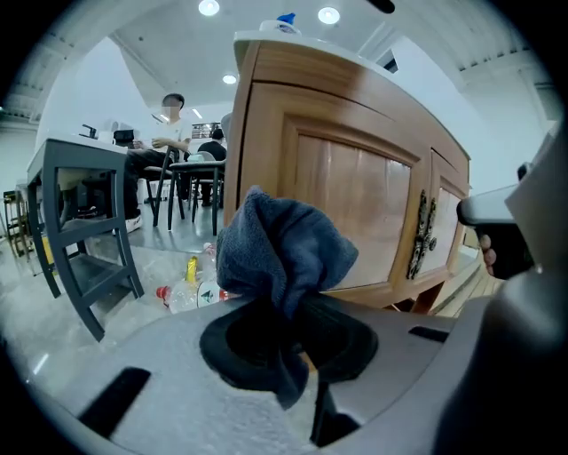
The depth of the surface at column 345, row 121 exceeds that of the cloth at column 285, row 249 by 2.4 centimetres.
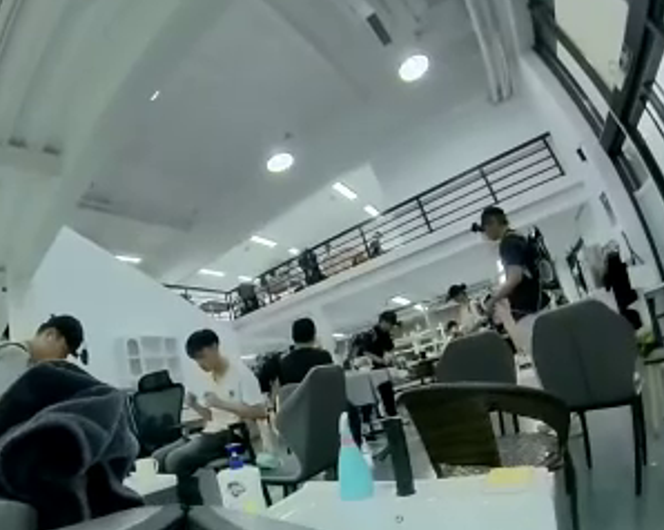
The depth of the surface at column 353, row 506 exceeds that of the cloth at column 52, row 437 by 58.9 centimetres.
